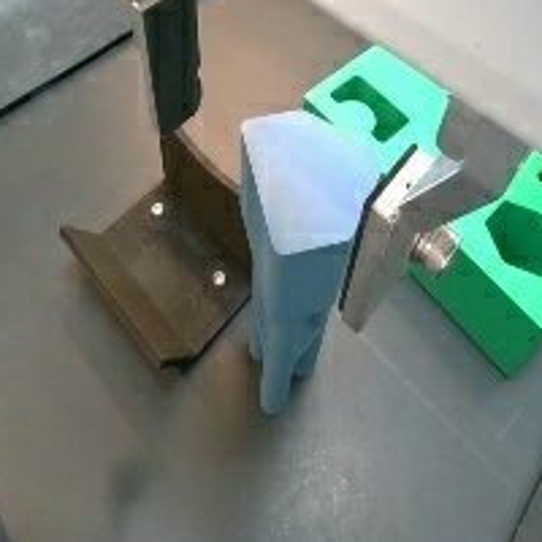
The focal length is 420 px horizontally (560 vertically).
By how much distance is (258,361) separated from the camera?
312 millimetres

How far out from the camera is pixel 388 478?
283mm

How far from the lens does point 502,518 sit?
27.8 cm

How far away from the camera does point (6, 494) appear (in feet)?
0.837

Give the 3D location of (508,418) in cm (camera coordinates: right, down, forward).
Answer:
(16.7, 7.8, 30.9)

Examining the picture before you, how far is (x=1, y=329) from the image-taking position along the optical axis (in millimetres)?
305

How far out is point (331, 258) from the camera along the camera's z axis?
17.9 cm

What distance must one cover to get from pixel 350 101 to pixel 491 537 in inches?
10.46

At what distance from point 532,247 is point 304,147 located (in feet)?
0.787

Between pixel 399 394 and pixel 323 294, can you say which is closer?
pixel 323 294

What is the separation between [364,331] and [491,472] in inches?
4.25

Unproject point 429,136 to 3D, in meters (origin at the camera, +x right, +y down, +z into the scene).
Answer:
(0.131, -0.083, 0.360)

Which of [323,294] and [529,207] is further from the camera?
[529,207]

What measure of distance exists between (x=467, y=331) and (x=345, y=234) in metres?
0.205

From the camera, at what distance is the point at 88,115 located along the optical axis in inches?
16.36

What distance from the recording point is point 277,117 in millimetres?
204

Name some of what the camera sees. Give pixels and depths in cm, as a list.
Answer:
- tall light-blue plastic three-prong block [294,256]: 17.1 cm

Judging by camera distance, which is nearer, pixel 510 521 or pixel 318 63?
pixel 510 521
